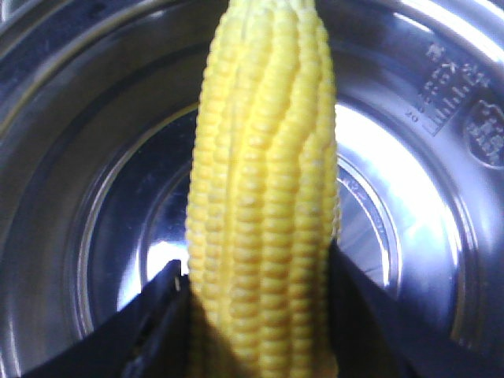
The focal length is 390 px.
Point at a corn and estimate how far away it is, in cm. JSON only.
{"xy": [261, 224], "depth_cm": 9.7}
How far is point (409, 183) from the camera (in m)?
0.19
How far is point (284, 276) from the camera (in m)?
0.10
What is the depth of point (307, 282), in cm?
9.5
